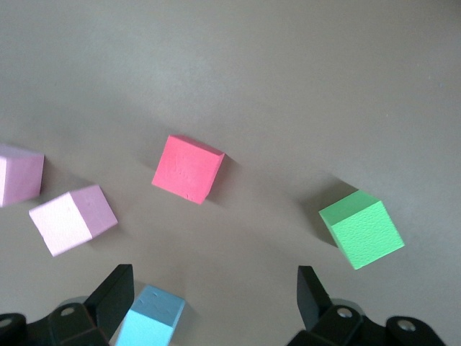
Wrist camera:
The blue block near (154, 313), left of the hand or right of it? left
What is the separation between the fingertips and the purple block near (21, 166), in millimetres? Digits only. 326
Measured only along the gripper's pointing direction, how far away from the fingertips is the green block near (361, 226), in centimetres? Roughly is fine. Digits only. 14
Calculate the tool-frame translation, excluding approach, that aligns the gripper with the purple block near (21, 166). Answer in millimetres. left: 257, then up: 58
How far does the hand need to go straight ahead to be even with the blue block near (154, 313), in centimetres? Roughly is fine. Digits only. 18
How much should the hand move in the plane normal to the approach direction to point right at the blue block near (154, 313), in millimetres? left: 90, then down: 129
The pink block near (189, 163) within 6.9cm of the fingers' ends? No.
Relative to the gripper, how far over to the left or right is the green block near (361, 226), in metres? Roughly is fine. right: 0.15
